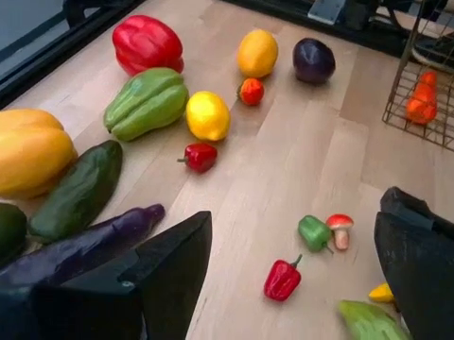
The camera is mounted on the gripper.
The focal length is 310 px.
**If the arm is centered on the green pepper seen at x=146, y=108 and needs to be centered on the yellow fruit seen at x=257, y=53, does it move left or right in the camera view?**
right

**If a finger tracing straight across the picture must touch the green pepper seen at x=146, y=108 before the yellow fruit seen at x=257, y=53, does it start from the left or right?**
left

